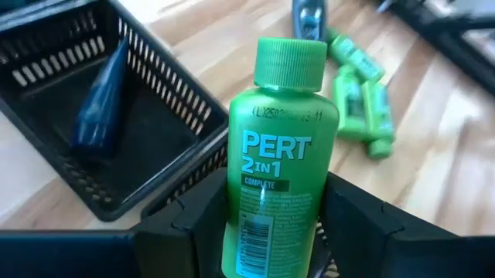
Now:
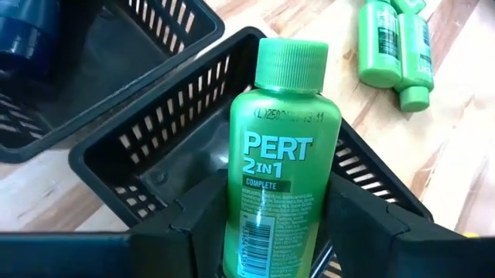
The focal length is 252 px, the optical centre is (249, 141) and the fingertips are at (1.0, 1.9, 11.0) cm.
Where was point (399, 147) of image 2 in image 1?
[371, 189]
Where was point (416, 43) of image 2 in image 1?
[378, 105]
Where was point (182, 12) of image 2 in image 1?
[202, 107]
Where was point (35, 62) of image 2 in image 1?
[105, 149]
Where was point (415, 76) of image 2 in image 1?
[380, 131]
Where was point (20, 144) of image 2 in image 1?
[112, 208]
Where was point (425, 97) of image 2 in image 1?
[389, 147]
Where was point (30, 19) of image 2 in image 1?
[102, 121]
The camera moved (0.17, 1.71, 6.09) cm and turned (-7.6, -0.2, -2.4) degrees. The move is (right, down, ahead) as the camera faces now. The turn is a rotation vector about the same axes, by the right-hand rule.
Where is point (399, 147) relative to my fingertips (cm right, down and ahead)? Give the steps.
Match in image 1: (371, 189)
Lens distortion: small
With the camera's turn undone = (371, 189) rotated by (7.6, 0.2, 2.4) degrees = (369, 160)
Shift in x = 369 - 399 = -30 px
Pixels from centre = 369 - 249 = 120 px
Depth = (focal length * move right - pixels from centre * move ahead) / shift = (252 * 0.17 - 120 * 6.09) / (-30) = (42.84 - 730.8) / (-30) = -687.96 / (-30) = 22.9 cm
Right of the camera ~ 13.8 cm
Down from the camera ~ 0.5 cm
From the fingertips = (right, down, depth) - fingertips = (13.8, 0.5, 22.9) - (1.0, 1.9, 11.0) = (12.8, -1.4, 11.9) cm
Is that point where the fingertips would close? no
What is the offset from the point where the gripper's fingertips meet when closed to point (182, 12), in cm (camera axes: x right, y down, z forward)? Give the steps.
Match in image 1: (202, 107)
Lens distortion: small
With the camera's turn undone = (202, 107) rotated by (7.6, 0.2, 2.4) degrees = (204, 70)
Shift in y = 70 - 12 = 58 px
Pixels from centre = 70 - 141 = -71 px
Depth = (focal length * move down - pixels from centre * move ahead) / shift = (252 * 1.71 - (-71) * 6.09) / 58 = (430.92 - (-432.39)) / 58 = 863.31 / 58 = 14.9 cm
Right of the camera = (x - centre x) * depth / focal length = (182 - 249) * 14.9 / 252 = -4.0 cm
Down from the camera = (y - centre y) * depth / focal length = (12 - 141) * 14.9 / 252 = -7.6 cm
From the fingertips = (right, down, depth) - fingertips = (-4.0, -7.6, 14.9) - (1.0, 1.9, 11.0) = (-5.0, -9.5, 3.9) cm
Is that point where the fingertips would close? no
